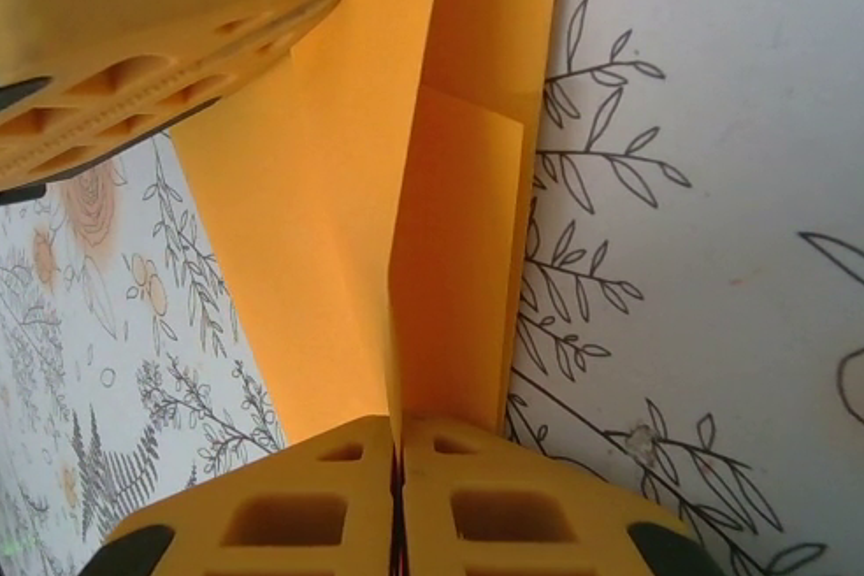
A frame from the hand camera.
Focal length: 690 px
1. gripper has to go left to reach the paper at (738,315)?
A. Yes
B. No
B.
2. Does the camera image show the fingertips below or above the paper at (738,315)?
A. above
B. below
B.
